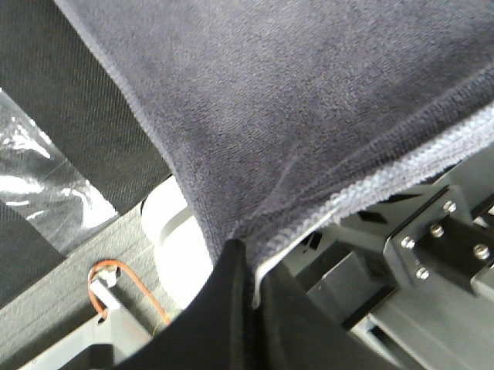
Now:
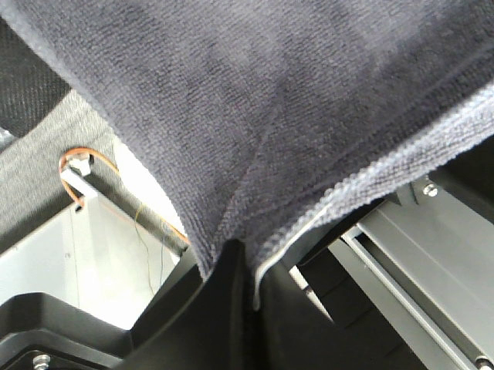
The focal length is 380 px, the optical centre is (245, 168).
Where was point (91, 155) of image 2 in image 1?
[118, 267]
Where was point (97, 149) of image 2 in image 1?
[124, 261]
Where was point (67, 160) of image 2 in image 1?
[97, 272]
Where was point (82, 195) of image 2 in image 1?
[106, 307]
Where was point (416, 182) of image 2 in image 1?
[410, 265]
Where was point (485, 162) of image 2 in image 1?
[457, 245]
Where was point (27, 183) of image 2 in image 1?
[55, 293]
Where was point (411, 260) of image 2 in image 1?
[420, 345]
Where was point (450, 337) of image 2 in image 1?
out of view
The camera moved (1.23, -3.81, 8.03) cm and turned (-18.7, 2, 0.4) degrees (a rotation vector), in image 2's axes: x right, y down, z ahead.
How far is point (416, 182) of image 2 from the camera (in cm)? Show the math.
Match in image 1: (410, 265)
Lens distortion: small
With the camera's turn undone = (410, 265) rotated by (18.7, -2, -0.4) degrees = (390, 137)
Parallax in y = 137 - 182 = -45 px
Pixels from centre = 137 - 168 = -31 px
Depth = (focal length * move down - pixels from centre * move ahead) / parallax = (380 * (-3.81) - (-31) * 8.03) / (-45) = (-1447.8 - (-248.93)) / (-45) = -1198.87 / (-45) = 26.6 cm
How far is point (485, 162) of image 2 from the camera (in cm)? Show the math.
Match in image 1: (457, 245)
Lens distortion: small
With the camera's turn undone = (457, 245) rotated by (18.7, -2, -0.4) degrees = (438, 118)
Parallax in x = 438 - 485 = -47 px
Pixels from centre = 438 - 245 = 193 px
Depth = (focal length * move right - pixels from centre * move ahead) / parallax = (380 * 1.23 - 193 * 8.03) / (-47) = (467.4 - 1549.79) / (-47) = -1082.39 / (-47) = 23.0 cm
